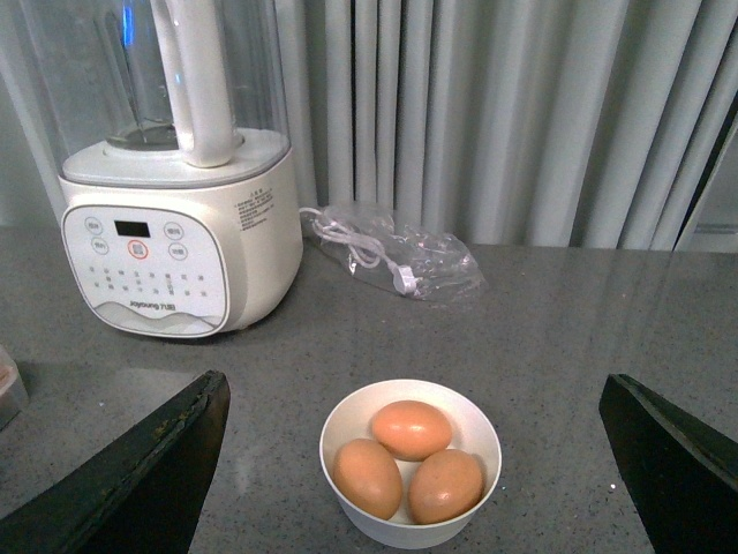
[request] Q: distance between the surface at (x=497, y=83) and the surface at (x=325, y=191)? Round it.
[reply] 27 cm
[request] How far is the surface at (x=84, y=358) from where the picture was taken? Round it.
[reply] 44 cm
[request] i need the depth for the surface at (x=28, y=458)
Round it.
[reply] 34 cm
[request] I'm trying to tell which is farther from the camera, the surface at (x=13, y=88) or the surface at (x=70, y=158).
[reply] the surface at (x=13, y=88)
[request] Report the depth value at the surface at (x=497, y=83). Round it.
[reply] 57 cm
